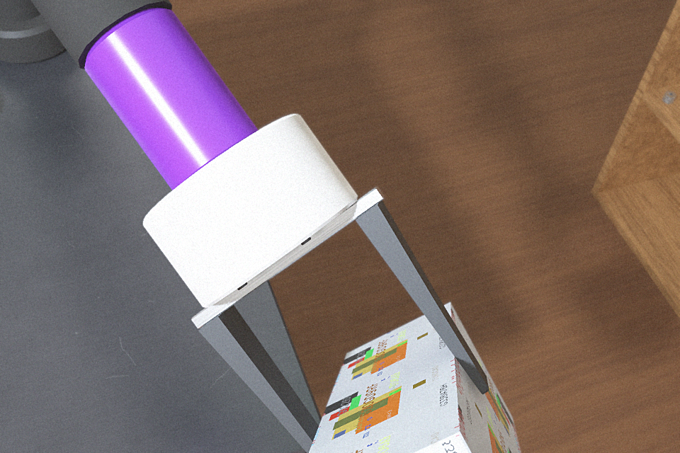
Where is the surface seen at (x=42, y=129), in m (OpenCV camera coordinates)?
(-0.248, -0.081, 0.631)

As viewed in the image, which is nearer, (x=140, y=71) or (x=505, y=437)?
(x=140, y=71)

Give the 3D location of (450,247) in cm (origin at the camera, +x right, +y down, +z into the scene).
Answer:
(21.3, 4.0, 145.2)

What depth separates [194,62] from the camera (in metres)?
0.321

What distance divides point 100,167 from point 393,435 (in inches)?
16.24

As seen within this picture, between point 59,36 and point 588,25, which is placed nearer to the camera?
point 59,36

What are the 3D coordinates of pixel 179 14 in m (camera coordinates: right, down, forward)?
(-0.400, -0.528, 1.880)

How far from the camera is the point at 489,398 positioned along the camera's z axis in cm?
37.0

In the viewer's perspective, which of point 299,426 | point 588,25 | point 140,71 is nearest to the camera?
point 140,71

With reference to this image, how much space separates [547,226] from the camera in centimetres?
149.5

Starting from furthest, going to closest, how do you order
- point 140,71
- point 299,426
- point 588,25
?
point 588,25, point 299,426, point 140,71

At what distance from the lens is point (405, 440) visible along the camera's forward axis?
0.867 ft

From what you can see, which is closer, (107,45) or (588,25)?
(107,45)

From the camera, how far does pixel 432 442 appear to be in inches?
9.86

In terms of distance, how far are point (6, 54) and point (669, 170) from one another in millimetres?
1322

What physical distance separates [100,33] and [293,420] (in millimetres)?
186

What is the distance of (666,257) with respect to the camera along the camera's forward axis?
1437mm

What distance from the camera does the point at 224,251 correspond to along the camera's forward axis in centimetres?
29.8

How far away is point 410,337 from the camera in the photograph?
0.393m

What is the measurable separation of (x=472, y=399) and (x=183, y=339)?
25.5 centimetres

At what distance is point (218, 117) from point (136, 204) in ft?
0.946

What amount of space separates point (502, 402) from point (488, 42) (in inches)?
61.79

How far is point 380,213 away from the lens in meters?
0.318
